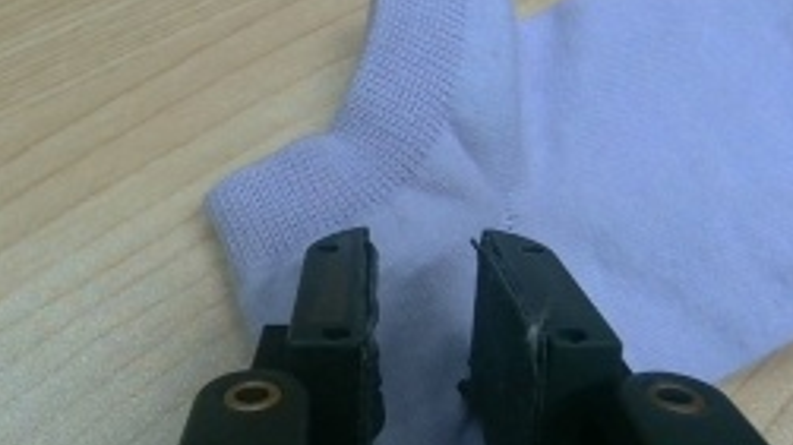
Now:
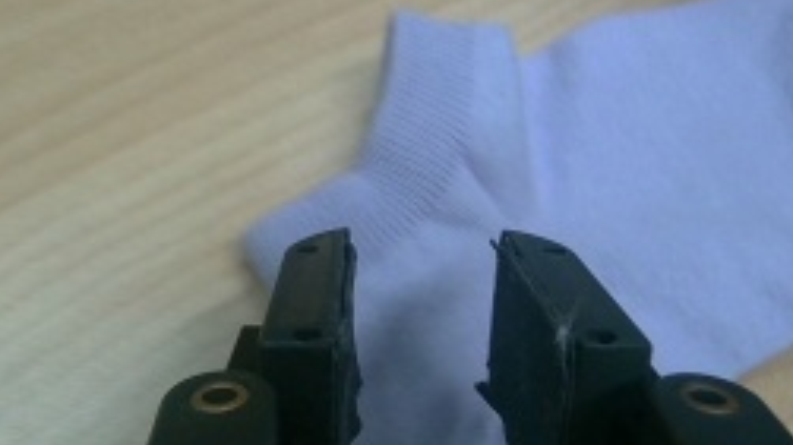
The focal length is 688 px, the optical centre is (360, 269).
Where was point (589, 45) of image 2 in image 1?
[596, 8]
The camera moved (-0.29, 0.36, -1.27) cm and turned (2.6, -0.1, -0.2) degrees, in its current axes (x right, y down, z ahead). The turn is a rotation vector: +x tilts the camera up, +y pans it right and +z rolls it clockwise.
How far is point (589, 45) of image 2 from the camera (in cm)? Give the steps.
Same point in image 1: (596, 8)
Lens distortion: small
With the camera's turn undone = (596, 8) rotated by (-2.6, 0.1, 0.2) degrees = (594, 44)
Shift in x = 594 - 589 = 5 px, too small to triangulate
Depth ≈ 15.6 cm
